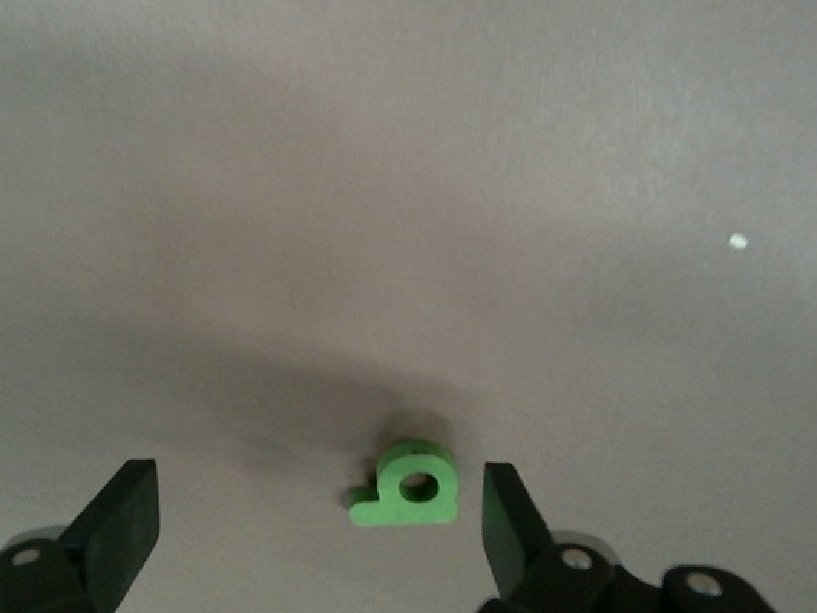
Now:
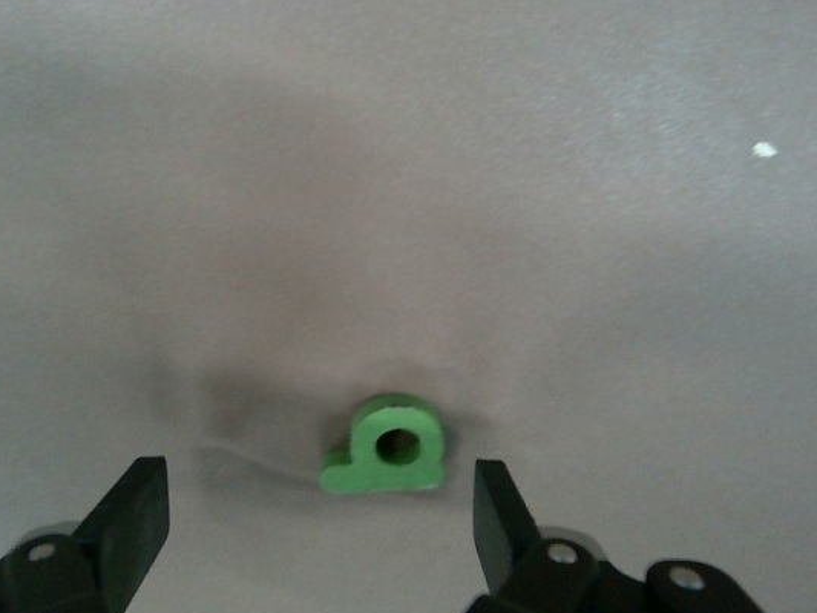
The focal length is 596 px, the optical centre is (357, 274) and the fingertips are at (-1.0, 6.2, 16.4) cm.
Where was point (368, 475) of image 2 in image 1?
[391, 510]
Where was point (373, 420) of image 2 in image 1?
[396, 465]
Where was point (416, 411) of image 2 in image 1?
[434, 457]
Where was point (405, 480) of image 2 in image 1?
[424, 515]
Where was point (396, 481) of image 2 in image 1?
[416, 516]
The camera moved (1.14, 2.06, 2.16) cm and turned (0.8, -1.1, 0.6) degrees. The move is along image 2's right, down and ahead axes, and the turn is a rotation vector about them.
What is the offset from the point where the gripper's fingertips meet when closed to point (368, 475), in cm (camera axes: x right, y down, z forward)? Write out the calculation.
In image 1: (391, 510)
Lens distortion: small
Corrected for the turn = (391, 510) rotated by (-0.8, 1.1, -0.6) degrees = (405, 520)
Disparity in y = 520 − 475 = 45 px
Pixels from centre = 520 − 274 = 246 px
Depth = (focal length × move down − pixels from centre × move ahead) / disparity = (596 × 2.06 − 246 × 2.16) / 45 = (1227.76 − 531.36) / 45 = 696.4 / 45 = 15.5 cm
Right of the camera = (x − centre x) × depth / focal length = (368 − 357) × 15.5 / 596 = 0.3 cm
Down from the camera = (y − centre y) × depth / focal length = (475 − 274) × 15.5 / 596 = 5.2 cm
Offset = (right, down, depth) − fingertips = (0.3, 5.2, 15.5) − (-1.0, 6.2, 16.4) = (1.3, -1.0, -0.9) cm
Would the fingertips close on that exact spot? maybe
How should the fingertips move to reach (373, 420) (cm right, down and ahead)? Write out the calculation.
In image 1: (396, 465)
Lens distortion: small
Corrected for the turn = (396, 465) rotated by (-0.8, 1.1, -0.6) degrees = (410, 474)
Disparity in y = 474 − 420 = 54 px
Pixels from centre = 474 − 274 = 200 px
Depth = (focal length × move down − pixels from centre × move ahead) / disparity = (596 × 2.06 − 200 × 2.16) / 54 = (1227.76 − 432) / 54 = 795.76 / 54 = 14.7 cm
Right of the camera = (x − centre x) × depth / focal length = (373 − 357) × 14.7 / 596 = 0.4 cm
Down from the camera = (y − centre y) × depth / focal length = (420 − 274) × 14.7 / 596 = 3.6 cm
Offset = (right, down, depth) − fingertips = (0.4, 3.6, 14.7) − (-1.0, 6.2, 16.4) = (1.4, -2.6, -1.7) cm
Would the fingertips close on that exact spot? no
